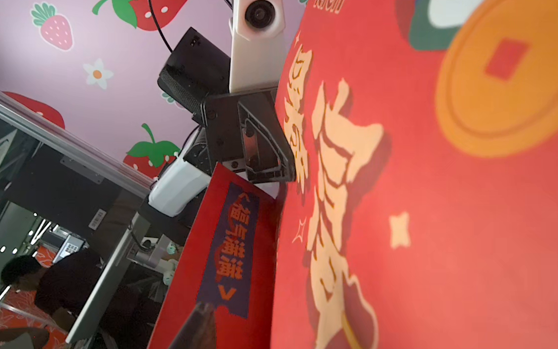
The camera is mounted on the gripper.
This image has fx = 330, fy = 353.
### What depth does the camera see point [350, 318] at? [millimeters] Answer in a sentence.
It's about 90 mm away.

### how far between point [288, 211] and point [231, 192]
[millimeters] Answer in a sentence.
I get 70 mm.

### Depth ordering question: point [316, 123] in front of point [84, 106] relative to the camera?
yes

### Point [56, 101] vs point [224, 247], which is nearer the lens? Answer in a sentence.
It looks like point [224, 247] is nearer.

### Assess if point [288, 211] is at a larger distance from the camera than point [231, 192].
no

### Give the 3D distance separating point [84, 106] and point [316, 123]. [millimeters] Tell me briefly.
Just about 783 mm.

